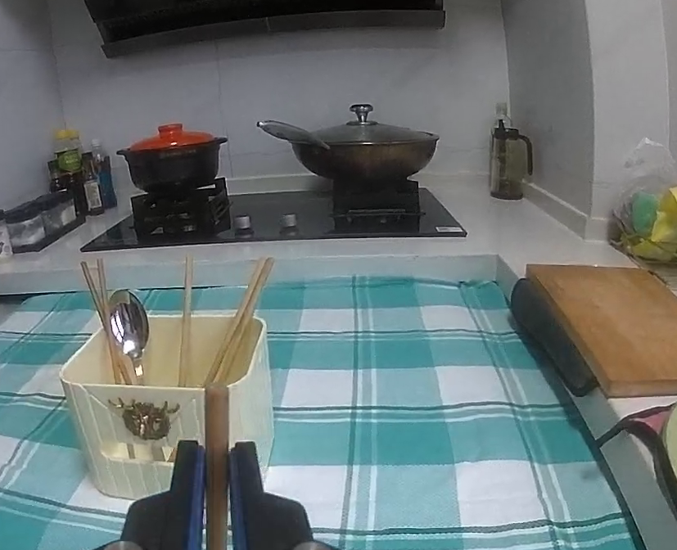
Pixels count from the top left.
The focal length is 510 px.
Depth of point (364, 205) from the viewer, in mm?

It's roughly 1044 mm from the lens.

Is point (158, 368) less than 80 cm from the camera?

Yes

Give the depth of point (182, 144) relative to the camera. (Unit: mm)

1010 mm, roughly.

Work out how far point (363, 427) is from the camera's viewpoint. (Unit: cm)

I'd estimate 49.4 cm.

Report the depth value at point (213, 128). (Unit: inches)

The depth is 51.7 in.

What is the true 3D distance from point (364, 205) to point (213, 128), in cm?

They're about 54.0 cm apart.

